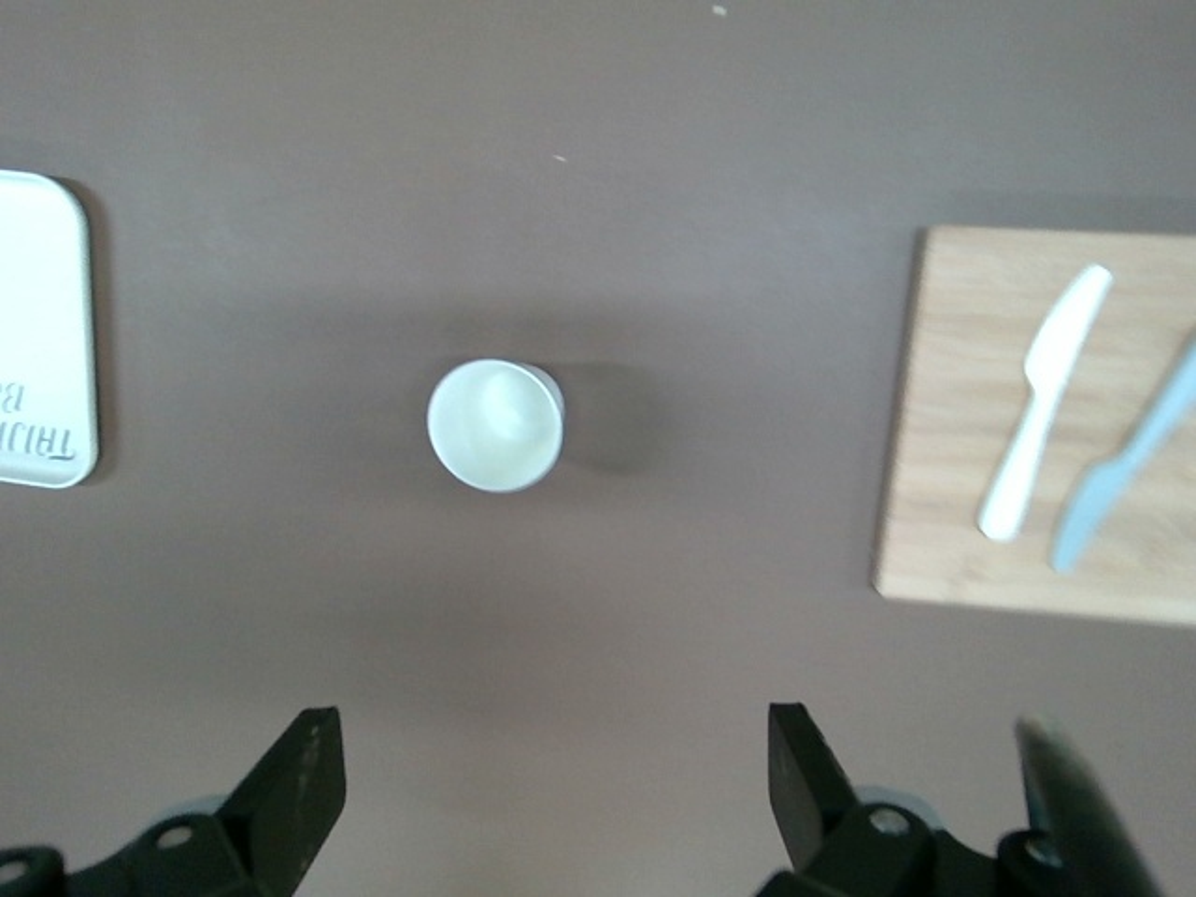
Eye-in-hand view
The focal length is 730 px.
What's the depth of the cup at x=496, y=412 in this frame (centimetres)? 47.4 centimetres
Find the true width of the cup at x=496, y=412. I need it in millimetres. 85 millimetres
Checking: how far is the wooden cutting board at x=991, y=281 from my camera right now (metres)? 0.433 metres
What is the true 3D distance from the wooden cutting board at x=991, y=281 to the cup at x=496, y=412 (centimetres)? 31.6 centimetres
